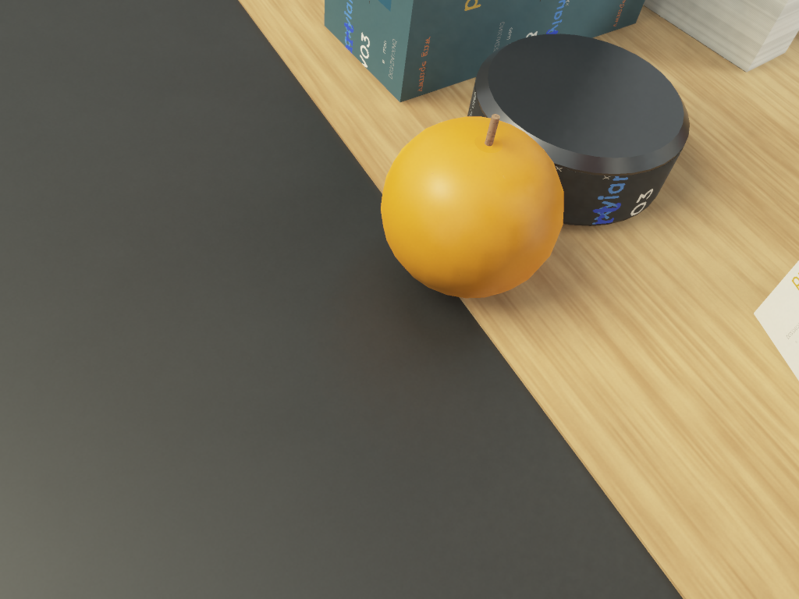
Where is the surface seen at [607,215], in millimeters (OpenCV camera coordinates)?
(79, -32, 270)

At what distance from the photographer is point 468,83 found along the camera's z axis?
32.7cm

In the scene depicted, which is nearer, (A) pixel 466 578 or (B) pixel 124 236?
(A) pixel 466 578

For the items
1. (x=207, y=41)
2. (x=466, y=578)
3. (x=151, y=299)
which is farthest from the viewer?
(x=207, y=41)

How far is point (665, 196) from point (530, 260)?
10.6 cm

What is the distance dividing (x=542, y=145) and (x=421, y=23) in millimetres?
78

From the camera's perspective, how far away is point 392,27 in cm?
29.4

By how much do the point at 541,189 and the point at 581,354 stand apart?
0.200 feet

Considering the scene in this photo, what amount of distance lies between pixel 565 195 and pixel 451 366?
0.080m

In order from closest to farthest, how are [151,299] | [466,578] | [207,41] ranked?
[466,578], [151,299], [207,41]

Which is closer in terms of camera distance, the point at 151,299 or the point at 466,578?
the point at 466,578

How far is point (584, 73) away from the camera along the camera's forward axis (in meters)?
0.280

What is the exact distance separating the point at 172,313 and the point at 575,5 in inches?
9.28

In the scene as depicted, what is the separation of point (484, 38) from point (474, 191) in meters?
0.136

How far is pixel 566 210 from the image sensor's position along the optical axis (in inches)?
10.50

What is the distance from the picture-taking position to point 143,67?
31.1 cm

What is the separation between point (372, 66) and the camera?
1.047 feet

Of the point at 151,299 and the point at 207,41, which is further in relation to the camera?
the point at 207,41

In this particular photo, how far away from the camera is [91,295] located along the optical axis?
0.235 meters

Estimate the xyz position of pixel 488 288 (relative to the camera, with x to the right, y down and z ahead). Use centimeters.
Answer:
(2.8, -0.3, 22.6)

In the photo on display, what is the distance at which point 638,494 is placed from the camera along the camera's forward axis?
21.2cm

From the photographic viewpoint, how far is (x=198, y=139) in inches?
11.29

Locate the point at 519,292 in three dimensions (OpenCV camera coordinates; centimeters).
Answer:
(4.3, -0.3, 25.4)
